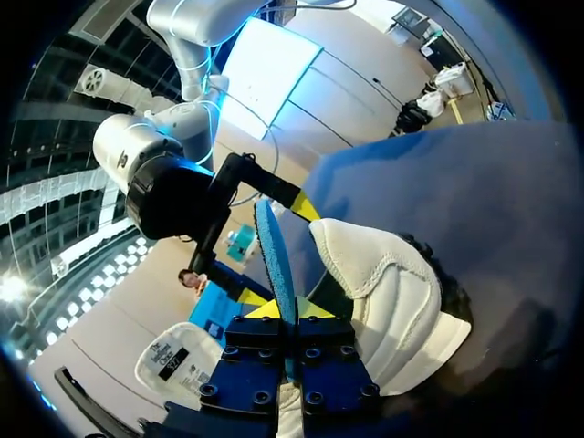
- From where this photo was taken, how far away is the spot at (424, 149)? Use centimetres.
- The depth is 22.4 centimetres.
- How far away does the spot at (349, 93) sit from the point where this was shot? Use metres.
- Around 1.723 metres.
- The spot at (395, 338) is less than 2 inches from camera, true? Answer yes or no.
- No
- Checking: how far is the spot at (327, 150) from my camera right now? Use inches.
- Estimated at 78.9 inches.
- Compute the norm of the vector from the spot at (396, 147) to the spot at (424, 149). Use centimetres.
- 9.0 centimetres or so.
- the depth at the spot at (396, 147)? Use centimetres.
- It's roughly 30.8 centimetres from the lens.
